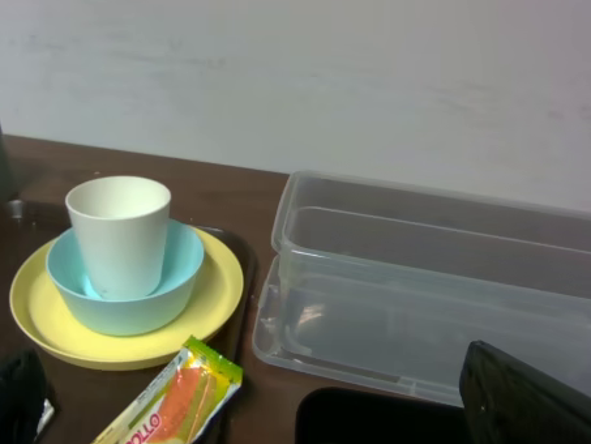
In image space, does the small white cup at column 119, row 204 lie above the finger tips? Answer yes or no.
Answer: Yes.
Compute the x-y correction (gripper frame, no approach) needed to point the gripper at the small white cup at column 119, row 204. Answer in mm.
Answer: Left 103 mm, then down 55 mm.
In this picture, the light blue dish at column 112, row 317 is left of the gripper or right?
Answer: Left.
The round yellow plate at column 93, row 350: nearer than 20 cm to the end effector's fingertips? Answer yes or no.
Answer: No.
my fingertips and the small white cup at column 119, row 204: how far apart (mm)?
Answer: Approximately 275 mm.
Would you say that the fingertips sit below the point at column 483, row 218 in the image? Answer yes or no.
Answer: Yes.
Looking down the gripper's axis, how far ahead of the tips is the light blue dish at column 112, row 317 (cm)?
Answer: Approximately 17.2 cm.
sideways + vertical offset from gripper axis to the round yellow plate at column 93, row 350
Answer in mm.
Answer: Left 109 mm, then down 134 mm.
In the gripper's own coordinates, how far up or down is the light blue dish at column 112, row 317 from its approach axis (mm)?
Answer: Down 111 mm.
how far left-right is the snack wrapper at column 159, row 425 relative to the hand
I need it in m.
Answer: Left 0.050 m.
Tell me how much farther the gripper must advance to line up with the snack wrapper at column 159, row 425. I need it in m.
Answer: Approximately 0.103 m.
